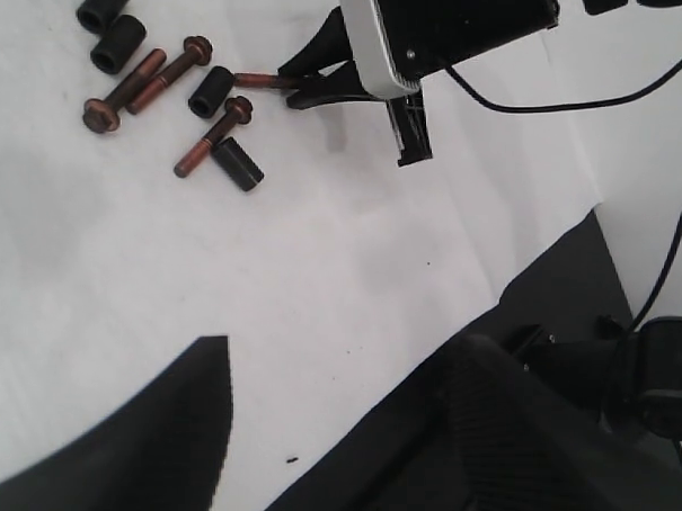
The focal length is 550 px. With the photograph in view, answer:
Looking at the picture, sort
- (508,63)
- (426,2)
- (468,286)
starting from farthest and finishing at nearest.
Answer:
(508,63)
(468,286)
(426,2)

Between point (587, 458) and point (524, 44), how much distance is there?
760 mm

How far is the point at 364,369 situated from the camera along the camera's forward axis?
0.41 meters

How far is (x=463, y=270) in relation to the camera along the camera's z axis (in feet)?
1.74

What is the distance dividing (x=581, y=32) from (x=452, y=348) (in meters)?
0.77

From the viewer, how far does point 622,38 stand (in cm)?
71.0

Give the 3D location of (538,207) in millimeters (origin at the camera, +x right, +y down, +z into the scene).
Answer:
(235, -57, 666)

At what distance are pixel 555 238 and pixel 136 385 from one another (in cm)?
53.8

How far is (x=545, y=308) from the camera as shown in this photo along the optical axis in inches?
24.84

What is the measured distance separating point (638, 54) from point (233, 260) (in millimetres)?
621

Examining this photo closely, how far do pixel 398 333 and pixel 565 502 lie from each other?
385 mm

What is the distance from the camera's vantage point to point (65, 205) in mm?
292

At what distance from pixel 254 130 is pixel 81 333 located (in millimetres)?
180

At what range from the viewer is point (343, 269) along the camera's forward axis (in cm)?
42.2

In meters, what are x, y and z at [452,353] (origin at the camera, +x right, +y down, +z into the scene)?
(0.021, 0.018, 0.106)

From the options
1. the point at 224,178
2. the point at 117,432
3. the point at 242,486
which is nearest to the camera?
the point at 117,432

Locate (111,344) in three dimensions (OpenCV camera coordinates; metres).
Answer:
(-0.120, 0.047, 0.295)

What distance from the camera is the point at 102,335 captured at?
292 millimetres

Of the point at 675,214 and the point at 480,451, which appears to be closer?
the point at 480,451

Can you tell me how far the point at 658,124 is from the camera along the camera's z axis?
0.72 meters

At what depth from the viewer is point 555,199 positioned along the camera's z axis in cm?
70.3

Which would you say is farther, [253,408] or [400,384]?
[400,384]

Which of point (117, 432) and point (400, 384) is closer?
point (117, 432)
